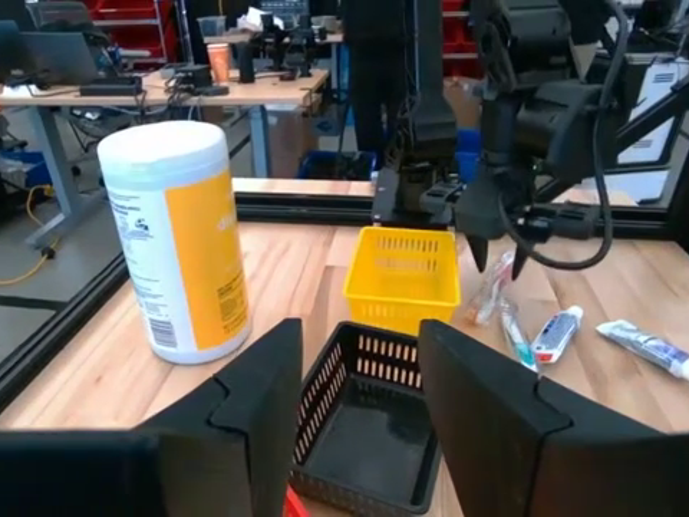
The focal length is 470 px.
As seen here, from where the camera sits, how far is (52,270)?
2.292 metres

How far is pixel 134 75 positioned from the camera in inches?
85.25

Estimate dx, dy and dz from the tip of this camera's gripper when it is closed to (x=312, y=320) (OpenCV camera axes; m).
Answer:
(-0.041, 0.049, 0.403)

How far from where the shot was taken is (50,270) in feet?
7.518

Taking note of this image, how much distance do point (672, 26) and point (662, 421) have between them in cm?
322.0

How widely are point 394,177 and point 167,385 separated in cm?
49.0

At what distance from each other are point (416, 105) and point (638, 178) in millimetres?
2872

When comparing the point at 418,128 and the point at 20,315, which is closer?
the point at 418,128

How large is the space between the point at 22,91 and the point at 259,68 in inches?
43.74

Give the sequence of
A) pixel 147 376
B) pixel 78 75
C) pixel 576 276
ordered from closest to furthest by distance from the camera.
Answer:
pixel 147 376
pixel 576 276
pixel 78 75

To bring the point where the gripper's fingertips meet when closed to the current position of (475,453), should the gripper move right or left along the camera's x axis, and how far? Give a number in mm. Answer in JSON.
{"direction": "right", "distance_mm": 17}

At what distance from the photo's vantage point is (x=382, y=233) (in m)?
0.563

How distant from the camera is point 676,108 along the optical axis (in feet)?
1.898

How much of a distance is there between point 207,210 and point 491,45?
0.293 m

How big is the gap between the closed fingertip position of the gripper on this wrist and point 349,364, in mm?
339

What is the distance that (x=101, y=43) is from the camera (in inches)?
86.67

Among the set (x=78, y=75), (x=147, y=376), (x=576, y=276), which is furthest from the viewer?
(x=78, y=75)

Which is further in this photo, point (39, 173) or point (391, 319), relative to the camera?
point (39, 173)

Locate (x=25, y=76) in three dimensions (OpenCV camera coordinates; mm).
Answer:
(-1546, -879, 2159)

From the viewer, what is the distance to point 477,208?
0.457 m

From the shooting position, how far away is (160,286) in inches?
15.85

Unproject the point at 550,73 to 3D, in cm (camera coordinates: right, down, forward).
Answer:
(18.0, -16.2, 41.6)

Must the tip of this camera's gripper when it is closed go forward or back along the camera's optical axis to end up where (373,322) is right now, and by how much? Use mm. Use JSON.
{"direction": "forward", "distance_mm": 351}

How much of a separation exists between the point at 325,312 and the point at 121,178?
0.259 m

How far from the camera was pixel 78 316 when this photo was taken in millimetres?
498

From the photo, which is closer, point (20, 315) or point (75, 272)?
point (20, 315)

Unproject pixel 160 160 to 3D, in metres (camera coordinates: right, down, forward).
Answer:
(-0.142, -0.076, 0.351)
